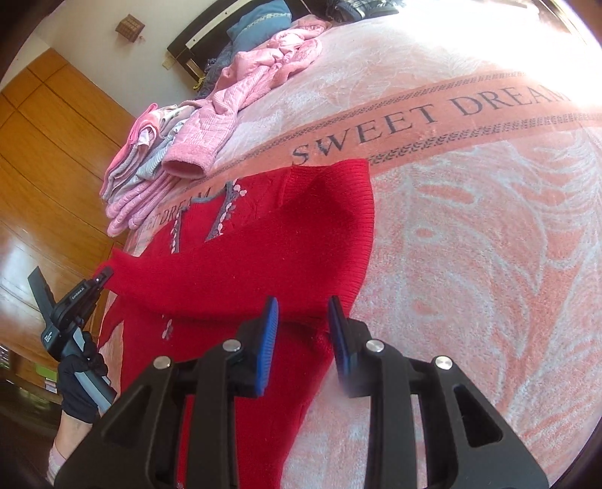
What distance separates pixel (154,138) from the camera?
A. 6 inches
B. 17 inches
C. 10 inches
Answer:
B
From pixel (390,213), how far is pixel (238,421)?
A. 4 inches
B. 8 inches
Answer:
B
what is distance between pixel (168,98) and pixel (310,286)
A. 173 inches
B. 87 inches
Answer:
B
